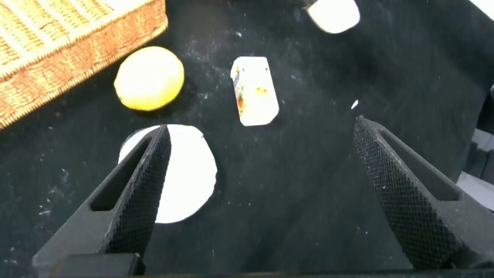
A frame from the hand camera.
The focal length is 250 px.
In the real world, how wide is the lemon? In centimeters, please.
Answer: roughly 7.8cm
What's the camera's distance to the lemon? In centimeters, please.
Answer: roughly 26.8cm
